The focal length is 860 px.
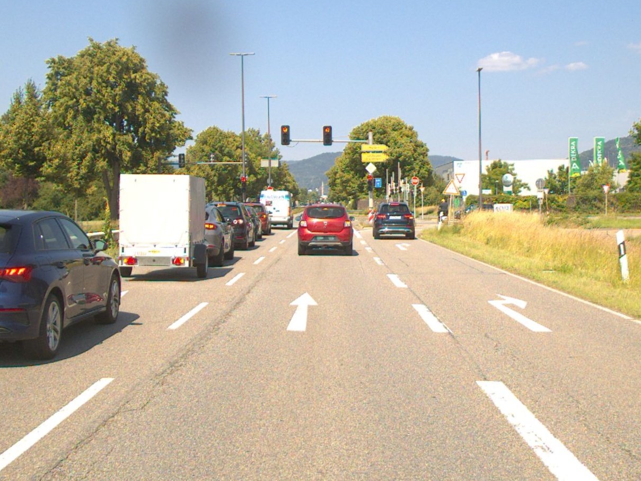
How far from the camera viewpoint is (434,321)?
451 inches

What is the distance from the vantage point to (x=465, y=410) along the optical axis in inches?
253

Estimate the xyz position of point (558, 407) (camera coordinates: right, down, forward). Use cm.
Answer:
(180, 120, 646)

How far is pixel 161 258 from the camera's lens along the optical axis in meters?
17.3

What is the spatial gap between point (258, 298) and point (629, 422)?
884 cm

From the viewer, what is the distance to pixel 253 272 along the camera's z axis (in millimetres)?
19603

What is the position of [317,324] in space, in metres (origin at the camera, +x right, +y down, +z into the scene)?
(-0.04, 1.03, 11.06)

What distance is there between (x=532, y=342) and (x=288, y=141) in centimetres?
5485

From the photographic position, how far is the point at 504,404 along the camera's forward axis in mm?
6623

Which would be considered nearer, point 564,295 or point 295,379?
point 295,379

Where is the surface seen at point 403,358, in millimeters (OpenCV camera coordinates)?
(834, 1131, 8648)

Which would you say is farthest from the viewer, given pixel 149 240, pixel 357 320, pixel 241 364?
pixel 149 240

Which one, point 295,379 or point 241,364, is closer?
point 295,379

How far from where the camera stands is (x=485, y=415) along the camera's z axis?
632 cm

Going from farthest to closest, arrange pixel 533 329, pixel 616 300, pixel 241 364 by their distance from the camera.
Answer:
pixel 616 300 > pixel 533 329 > pixel 241 364

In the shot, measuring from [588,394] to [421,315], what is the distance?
5.03 meters

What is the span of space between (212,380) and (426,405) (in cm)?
201

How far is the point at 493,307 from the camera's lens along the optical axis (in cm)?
1290

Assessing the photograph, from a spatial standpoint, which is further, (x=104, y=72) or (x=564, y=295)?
(x=104, y=72)

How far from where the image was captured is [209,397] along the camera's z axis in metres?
6.97

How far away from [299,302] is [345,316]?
202cm

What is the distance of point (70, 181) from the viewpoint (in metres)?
60.9

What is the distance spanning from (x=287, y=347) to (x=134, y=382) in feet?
7.14
